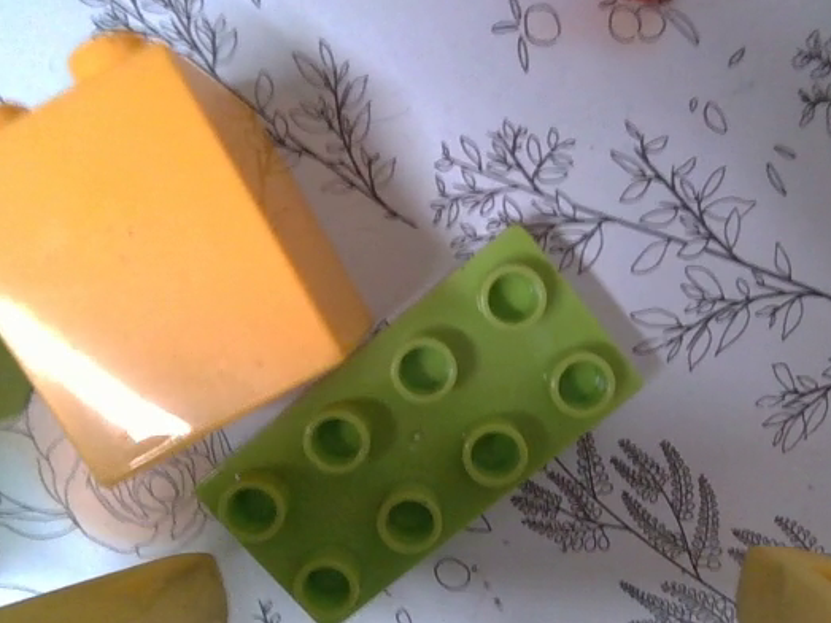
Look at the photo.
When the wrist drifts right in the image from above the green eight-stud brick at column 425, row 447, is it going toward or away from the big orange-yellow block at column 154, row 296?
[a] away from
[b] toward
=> a
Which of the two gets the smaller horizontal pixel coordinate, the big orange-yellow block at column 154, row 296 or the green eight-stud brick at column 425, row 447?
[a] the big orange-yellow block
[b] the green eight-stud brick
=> a
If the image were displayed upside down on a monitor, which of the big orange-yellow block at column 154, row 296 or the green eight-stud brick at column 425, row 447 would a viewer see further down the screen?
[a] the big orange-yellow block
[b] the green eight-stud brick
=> a
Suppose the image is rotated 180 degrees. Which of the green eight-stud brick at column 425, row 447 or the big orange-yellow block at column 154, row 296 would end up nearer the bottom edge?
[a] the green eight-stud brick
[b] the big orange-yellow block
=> b
